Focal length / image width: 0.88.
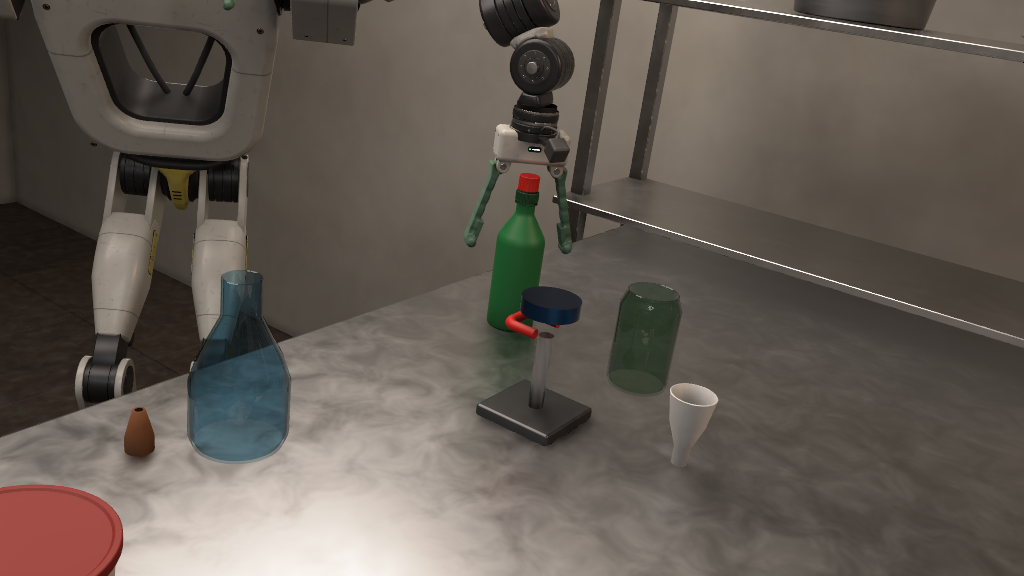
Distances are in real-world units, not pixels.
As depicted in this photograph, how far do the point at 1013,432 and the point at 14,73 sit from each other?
4.145 m

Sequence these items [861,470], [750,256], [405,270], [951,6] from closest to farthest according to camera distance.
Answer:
[861,470] → [750,256] → [951,6] → [405,270]

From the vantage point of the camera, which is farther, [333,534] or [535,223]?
[535,223]

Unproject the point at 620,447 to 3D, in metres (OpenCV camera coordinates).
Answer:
(0.122, 0.180, 1.020)

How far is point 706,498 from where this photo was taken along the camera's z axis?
37.16 inches

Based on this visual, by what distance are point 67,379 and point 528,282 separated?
207.4 centimetres

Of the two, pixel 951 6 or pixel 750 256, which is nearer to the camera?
pixel 750 256

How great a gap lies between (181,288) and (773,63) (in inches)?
96.43

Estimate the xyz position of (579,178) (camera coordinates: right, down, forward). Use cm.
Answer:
(13.1, -21.2, 175.4)

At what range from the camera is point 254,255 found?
328.5cm

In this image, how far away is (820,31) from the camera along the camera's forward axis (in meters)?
1.976

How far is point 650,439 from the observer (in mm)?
1046

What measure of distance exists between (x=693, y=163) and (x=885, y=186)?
1.482ft

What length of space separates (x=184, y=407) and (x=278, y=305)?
2341mm

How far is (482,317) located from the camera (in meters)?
1.320

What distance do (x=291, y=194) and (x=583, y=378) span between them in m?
2.146

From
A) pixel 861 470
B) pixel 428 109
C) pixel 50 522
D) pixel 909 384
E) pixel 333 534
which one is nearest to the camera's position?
pixel 50 522

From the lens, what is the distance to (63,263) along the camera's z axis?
11.849 ft

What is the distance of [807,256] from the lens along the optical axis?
1.566 meters

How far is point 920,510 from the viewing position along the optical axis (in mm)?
977

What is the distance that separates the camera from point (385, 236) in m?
2.880

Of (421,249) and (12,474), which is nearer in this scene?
(12,474)

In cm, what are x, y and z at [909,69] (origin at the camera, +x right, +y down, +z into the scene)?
(83.0, -45.6, 189.0)
